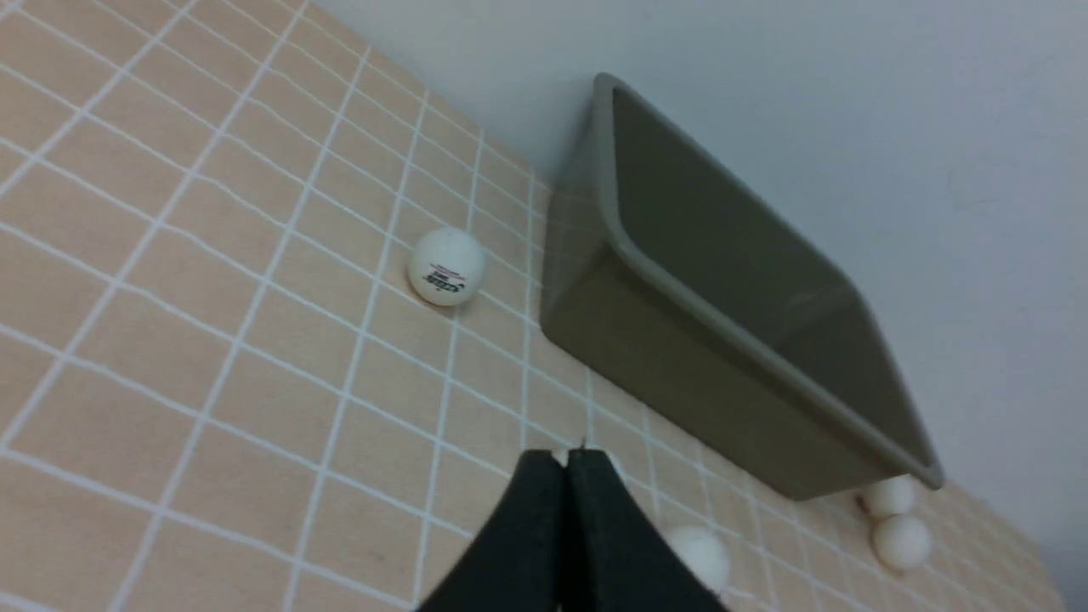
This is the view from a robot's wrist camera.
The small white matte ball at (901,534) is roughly 4.0 cm across.
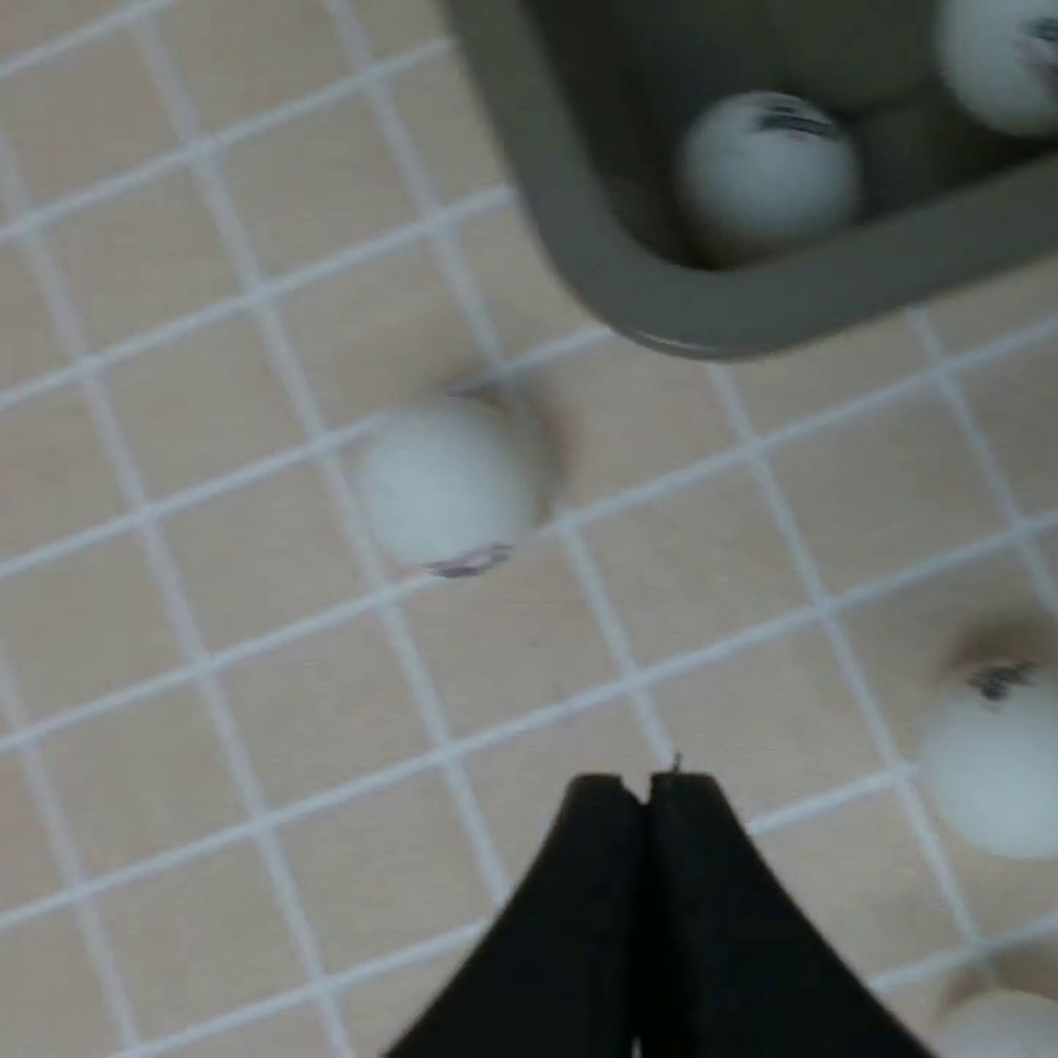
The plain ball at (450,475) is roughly 3.8 cm across.
